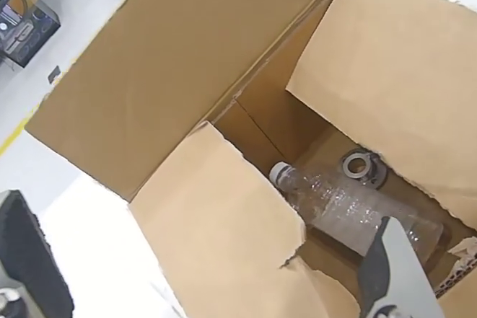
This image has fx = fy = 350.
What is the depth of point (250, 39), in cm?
32.9
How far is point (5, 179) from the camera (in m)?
2.206
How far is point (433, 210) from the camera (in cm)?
33.7
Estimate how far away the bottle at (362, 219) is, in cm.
36.7
